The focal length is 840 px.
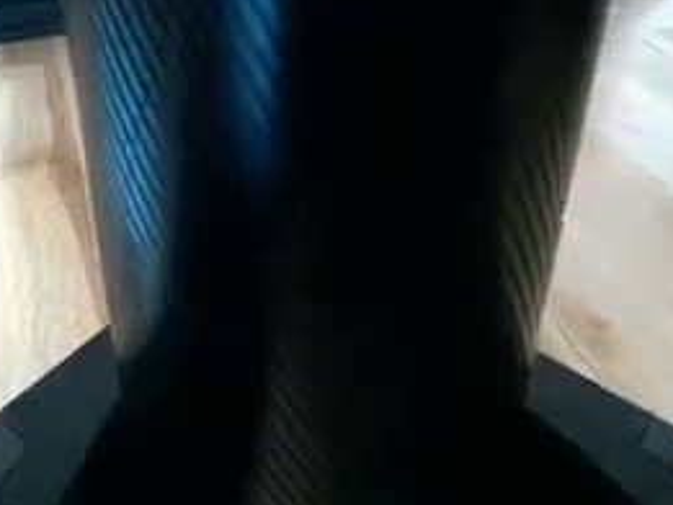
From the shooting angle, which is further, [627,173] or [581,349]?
[627,173]

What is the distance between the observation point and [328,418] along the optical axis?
0.222ft

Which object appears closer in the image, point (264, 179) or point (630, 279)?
point (264, 179)

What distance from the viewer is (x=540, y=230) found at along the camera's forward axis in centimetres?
6.7

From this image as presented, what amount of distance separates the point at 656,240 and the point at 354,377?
28.7cm

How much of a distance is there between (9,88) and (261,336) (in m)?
0.398

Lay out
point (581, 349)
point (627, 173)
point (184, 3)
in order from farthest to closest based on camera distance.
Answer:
point (627, 173)
point (581, 349)
point (184, 3)

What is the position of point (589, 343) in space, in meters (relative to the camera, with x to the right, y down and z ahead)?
(0.079, 0.029, 0.283)

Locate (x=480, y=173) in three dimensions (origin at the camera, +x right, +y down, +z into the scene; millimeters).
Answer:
(10, -5, 59)

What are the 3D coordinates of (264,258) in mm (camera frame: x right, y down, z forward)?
(-5, 0, 60)

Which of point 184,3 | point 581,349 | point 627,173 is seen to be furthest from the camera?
point 627,173

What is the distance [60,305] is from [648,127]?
27.1 cm

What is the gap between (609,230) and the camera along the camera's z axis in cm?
33.2

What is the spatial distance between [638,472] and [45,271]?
10.74 inches

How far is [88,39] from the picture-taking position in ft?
0.195

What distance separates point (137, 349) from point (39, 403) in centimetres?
1.1

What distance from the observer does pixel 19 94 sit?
0.412m

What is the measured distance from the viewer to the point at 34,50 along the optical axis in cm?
44.9

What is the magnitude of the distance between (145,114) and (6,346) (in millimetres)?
242

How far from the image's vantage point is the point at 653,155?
1.234 ft

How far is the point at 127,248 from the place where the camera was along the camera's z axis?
6.7 centimetres

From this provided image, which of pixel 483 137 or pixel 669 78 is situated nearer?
pixel 483 137

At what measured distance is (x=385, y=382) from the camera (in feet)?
0.219
